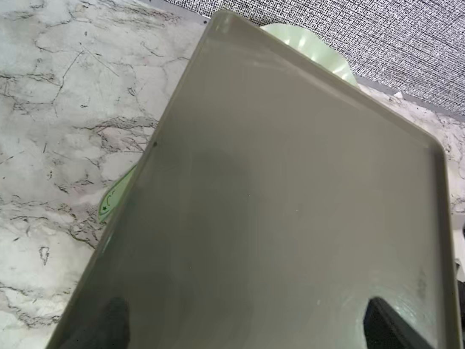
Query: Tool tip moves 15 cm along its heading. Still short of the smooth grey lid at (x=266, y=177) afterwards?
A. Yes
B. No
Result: B.
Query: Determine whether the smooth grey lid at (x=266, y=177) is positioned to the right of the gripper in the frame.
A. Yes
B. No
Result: A.
